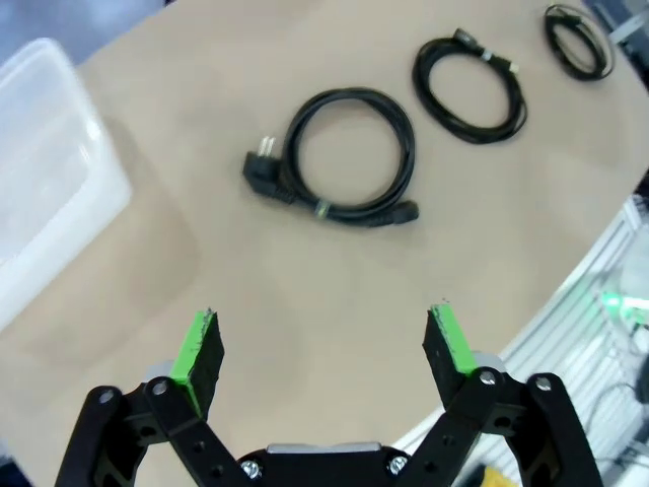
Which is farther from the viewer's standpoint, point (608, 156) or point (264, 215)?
point (608, 156)

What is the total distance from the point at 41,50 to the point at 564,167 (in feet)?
2.093

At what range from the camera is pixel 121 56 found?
36.3cm

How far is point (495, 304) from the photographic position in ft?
1.270

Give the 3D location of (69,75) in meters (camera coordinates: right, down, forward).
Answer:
(-0.229, -0.156, 0.247)

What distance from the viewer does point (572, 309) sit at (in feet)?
1.834

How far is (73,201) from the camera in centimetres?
23.8

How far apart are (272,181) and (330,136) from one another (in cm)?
8.3

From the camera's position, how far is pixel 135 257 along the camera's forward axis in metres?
0.349

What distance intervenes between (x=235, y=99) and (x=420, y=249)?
258 millimetres

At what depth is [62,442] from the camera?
1.038 feet

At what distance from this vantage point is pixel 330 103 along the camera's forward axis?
15.14 inches

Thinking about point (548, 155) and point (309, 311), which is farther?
point (548, 155)

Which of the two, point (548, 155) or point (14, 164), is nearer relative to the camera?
point (14, 164)

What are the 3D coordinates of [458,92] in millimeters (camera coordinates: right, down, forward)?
(166, -193, 405)

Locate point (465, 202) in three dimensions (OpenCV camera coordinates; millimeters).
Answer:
(160, -53, 393)

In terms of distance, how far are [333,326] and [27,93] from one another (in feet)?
1.410

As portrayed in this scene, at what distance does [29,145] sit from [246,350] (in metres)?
0.362

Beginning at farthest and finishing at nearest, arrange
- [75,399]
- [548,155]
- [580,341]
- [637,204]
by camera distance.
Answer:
[637,204] → [580,341] → [548,155] → [75,399]

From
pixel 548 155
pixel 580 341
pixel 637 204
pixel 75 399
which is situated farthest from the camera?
pixel 637 204

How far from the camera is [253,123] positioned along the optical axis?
374 mm

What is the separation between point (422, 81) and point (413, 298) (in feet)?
0.819

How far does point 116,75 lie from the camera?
0.361m
